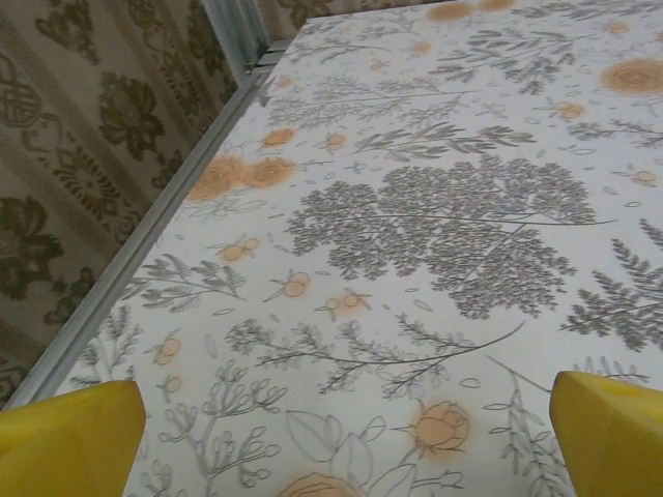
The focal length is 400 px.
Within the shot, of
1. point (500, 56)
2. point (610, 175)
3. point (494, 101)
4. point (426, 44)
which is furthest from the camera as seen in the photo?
point (426, 44)

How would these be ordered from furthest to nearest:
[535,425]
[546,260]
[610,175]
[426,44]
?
[426,44]
[610,175]
[546,260]
[535,425]

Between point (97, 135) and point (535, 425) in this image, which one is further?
point (97, 135)

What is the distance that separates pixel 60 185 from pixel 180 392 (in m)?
0.195

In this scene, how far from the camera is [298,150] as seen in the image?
0.908 ft

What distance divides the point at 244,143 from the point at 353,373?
198mm

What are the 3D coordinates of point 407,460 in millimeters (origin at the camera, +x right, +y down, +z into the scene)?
(26, 75, 142)

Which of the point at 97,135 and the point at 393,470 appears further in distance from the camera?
the point at 97,135

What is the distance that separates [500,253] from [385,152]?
0.334ft

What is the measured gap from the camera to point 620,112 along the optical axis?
9.15 inches

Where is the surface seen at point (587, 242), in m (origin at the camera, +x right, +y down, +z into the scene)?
(0.115, -0.003, 0.182)

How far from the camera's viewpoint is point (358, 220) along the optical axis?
22.3 centimetres

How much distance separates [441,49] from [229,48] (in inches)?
9.47

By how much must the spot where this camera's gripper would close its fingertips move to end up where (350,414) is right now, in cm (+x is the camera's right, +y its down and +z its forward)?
(0.4, 3.0, 6.3)

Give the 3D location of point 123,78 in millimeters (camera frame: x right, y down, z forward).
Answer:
(-171, -139, 324)

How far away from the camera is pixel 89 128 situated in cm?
29.9

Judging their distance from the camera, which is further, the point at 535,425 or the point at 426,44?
the point at 426,44

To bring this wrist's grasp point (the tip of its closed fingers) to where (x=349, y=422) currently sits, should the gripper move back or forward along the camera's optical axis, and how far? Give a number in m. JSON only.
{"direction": "forward", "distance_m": 0.061}

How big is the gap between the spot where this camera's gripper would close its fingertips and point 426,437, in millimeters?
70

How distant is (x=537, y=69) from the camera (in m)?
0.277

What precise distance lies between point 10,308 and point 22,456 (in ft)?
0.824

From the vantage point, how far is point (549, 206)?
0.200 m

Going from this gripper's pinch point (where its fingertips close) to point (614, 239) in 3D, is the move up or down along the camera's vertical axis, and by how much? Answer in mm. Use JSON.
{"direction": "up", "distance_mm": 39}

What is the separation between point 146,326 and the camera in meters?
0.207

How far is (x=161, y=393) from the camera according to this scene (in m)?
0.180

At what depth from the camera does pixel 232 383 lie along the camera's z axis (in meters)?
0.176

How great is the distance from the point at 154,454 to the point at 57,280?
0.601 ft
